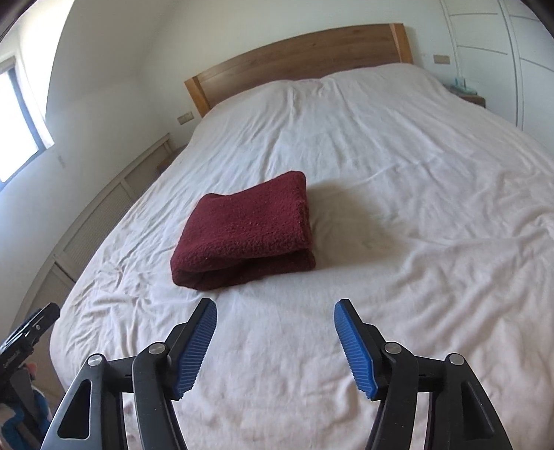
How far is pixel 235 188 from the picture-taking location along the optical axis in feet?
2.068

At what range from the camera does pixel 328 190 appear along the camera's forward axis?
47.5cm

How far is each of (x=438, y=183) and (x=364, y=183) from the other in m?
0.160

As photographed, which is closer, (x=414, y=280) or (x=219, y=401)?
(x=219, y=401)

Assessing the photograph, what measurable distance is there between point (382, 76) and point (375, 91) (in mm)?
288

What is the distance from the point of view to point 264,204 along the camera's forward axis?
393 mm

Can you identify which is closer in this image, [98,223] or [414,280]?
[414,280]

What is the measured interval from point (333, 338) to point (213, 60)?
210.9 centimetres

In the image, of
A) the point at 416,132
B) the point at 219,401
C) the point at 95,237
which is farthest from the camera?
the point at 95,237

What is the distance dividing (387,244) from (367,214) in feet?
0.256

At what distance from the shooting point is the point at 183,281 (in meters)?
0.366

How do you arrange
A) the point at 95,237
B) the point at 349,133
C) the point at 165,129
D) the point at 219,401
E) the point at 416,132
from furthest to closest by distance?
the point at 165,129 → the point at 95,237 → the point at 349,133 → the point at 416,132 → the point at 219,401

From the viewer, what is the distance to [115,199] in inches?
55.21

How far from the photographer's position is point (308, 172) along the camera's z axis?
564 millimetres

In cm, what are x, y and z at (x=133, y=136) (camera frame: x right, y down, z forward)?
(-123.6, -79.1, 160.4)

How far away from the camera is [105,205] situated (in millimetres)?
1305

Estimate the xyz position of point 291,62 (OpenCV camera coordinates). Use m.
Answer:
(0.109, -1.296, 1.492)

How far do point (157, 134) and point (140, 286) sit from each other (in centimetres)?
195.8

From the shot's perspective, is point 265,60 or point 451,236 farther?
point 265,60

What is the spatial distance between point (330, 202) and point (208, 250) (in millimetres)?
248

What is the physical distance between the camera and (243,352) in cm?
26.8

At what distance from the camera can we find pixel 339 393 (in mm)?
192

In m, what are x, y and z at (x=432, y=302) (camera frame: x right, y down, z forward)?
(0.196, 0.093, 0.228)
